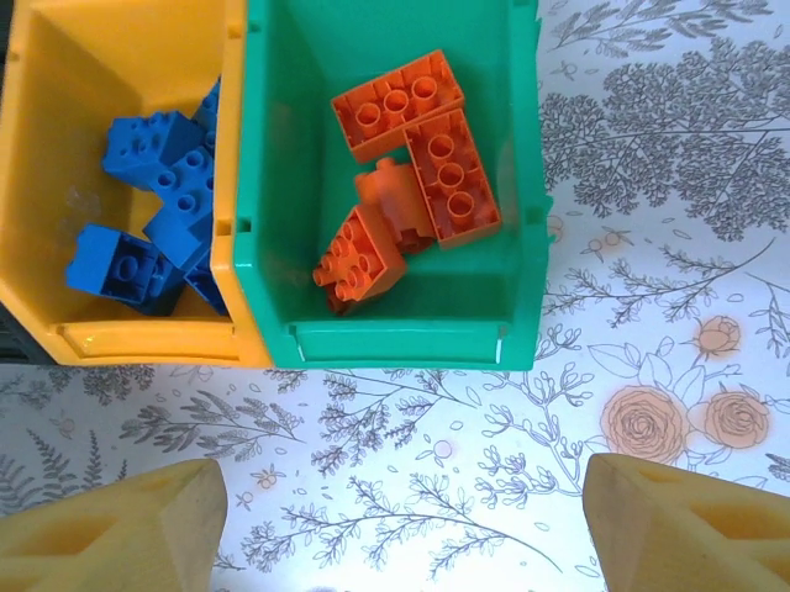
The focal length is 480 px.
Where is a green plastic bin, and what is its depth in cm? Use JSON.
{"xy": [464, 305], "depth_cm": 24.9}
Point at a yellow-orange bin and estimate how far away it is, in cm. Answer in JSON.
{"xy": [91, 62], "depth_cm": 25.7}
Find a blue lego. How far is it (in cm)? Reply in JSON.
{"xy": [143, 147], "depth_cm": 23.9}
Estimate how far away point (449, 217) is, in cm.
23.6
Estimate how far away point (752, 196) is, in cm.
23.6
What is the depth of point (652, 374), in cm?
23.2
